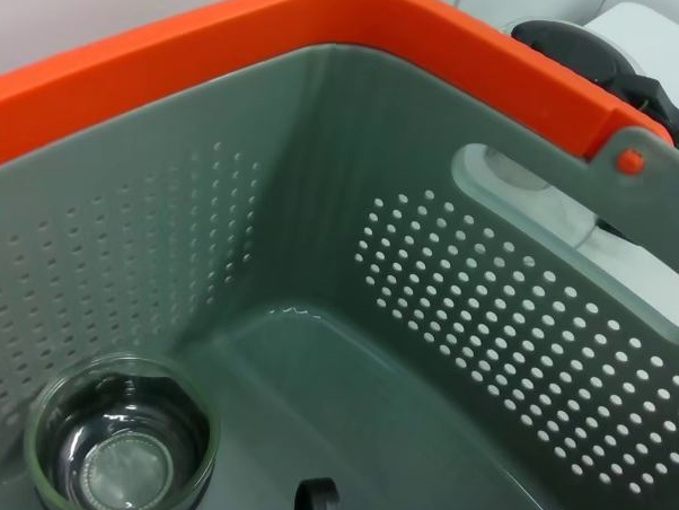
distance from the spot at (159, 267) to the spot at (318, 59), in cm? Answer in a sentence. -> Between the spot at (159, 267) and the spot at (318, 59), the distance is 10.9 cm.
Say the depth of the spot at (554, 170). Give it in cm. Answer in a sentence. -> The camera is separated from the spot at (554, 170) by 25.8 cm.
Work out how far the spot at (0, 149) is from the spot at (554, 170). Give it in cm. Answer in a sentence. -> distance from the spot at (0, 149) to the spot at (554, 170) is roughly 18.6 cm
How far off is the spot at (29, 318) from whoever took this picture, in cm? Answer in a sentence. -> The distance from the camera to the spot at (29, 318) is 25.1 cm.
The spot at (100, 96) to the spot at (151, 185), how far, in cm? Answer in a sentence. -> The segment joining the spot at (100, 96) and the spot at (151, 185) has a length of 4.8 cm.
Please tell me whether the spot at (159, 267) or the spot at (0, 149) is farther from the camera. Answer in a sentence. -> Comparing the spot at (159, 267) with the spot at (0, 149), the object at greater depth is the spot at (159, 267).
For this image, determine the depth of the spot at (151, 185). Give it in cm. Answer in a sentence. -> The distance between the lens and the spot at (151, 185) is 25.1 cm.
Which one is closer up, the spot at (100, 96) or the spot at (318, 59)? Answer in a sentence. -> When the spot at (100, 96) and the spot at (318, 59) are compared by distance to the camera, the closer is the spot at (100, 96).
